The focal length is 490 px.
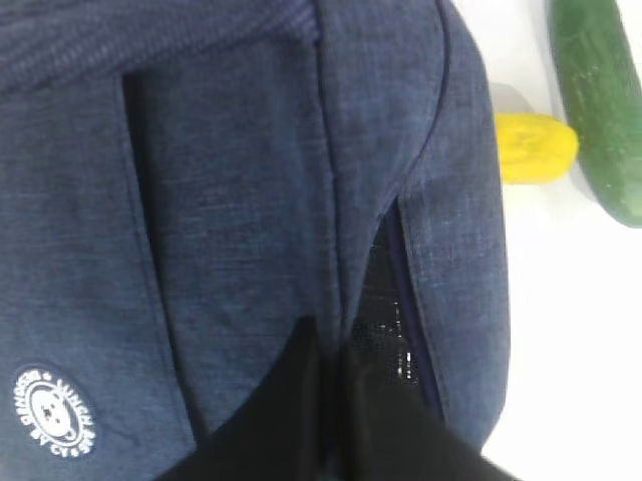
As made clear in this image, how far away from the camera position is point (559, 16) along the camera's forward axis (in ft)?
0.844

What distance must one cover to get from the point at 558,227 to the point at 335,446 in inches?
9.50

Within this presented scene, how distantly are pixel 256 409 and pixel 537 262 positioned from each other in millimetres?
256

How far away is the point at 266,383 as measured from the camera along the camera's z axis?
0.088 m

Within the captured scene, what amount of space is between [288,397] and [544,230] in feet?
0.828

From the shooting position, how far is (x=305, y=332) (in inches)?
4.24

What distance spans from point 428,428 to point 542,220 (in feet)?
0.817

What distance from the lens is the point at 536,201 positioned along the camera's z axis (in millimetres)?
291

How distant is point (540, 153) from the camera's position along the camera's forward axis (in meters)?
0.251

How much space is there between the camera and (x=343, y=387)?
0.092m

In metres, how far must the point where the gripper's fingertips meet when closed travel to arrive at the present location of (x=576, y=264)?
0.234

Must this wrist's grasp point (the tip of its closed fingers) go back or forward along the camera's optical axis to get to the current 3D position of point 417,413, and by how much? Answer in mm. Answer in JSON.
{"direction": "back", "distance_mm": 42}

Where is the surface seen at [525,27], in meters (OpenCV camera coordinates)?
(0.108, -0.104, 0.263)

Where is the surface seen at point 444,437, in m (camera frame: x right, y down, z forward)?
(0.018, 0.031, 0.071)

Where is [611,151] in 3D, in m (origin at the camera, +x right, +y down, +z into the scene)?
(0.149, -0.037, 0.256)

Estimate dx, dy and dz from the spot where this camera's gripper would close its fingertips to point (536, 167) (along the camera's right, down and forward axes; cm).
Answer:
(10.7, -6.0, 13.2)

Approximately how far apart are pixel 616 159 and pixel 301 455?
252 millimetres

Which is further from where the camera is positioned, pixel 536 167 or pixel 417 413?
pixel 536 167

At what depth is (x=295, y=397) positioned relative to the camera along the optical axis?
0.272 ft

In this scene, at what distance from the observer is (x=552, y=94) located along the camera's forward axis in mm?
270

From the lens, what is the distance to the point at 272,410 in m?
0.079

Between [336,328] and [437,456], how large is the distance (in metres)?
0.044
